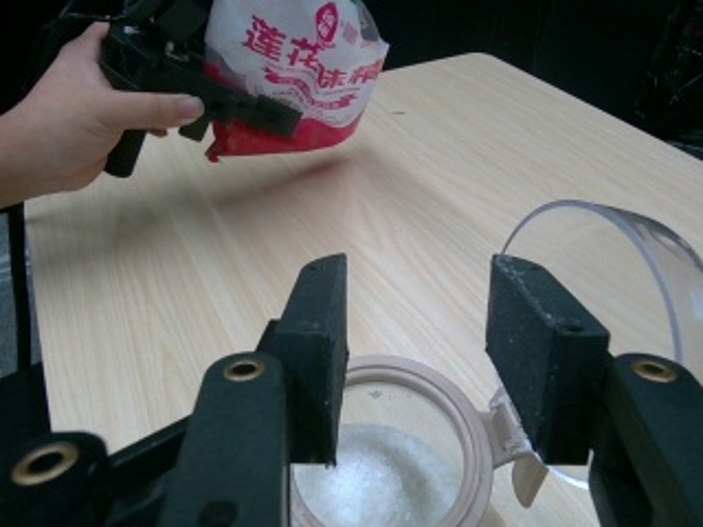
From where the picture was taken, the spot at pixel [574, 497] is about 23.8 cm away.
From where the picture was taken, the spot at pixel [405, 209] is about 41.3 cm away.
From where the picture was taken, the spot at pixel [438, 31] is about 139.4 cm away.
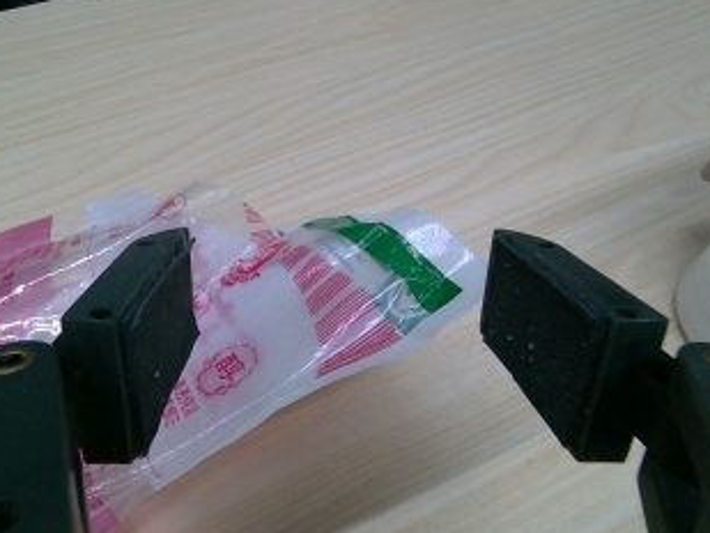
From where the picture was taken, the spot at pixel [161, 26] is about 36.2 cm away.
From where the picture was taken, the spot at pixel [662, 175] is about 27.0 cm away.
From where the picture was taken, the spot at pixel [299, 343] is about 14.4 cm away.
